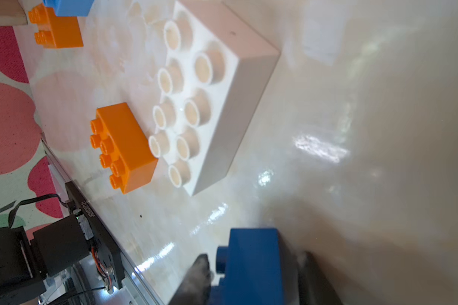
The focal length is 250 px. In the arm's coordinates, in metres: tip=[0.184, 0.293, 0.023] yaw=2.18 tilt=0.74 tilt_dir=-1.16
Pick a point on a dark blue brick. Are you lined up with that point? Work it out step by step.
Dark blue brick: pixel (250, 289)
Going straight down, the gripper lands at: (274, 249)
Offset right in the picture ~ 0.009 m, after correcting for the viewing angle (in raw pixels, the point is left of the landing spot)
Offset up in the picture ~ 0.007 m, after correcting for the viewing angle (in raw pixels, the point is below the landing spot)
Picture right, in the arm's axes = (cos(yaw), sin(yaw)) = (cos(2.18), sin(2.18)) = (-0.572, 0.820)
Picture up, in the arm's axes = (-sin(yaw), cos(yaw)) = (-0.820, -0.572)
Move = offset right * picture right + offset up * picture up = 0.009 * (-0.572, 0.820) + 0.007 * (-0.820, -0.572) = (-0.011, 0.003) m
Target = tip + move = (0.184, 0.293) + (-0.011, 0.003) = (0.173, 0.296) m
Length of the move = sqrt((-0.011)**2 + 0.003**2) = 0.011 m
Lined up (within 0.02 m)? 0.011 < 0.02, so yes
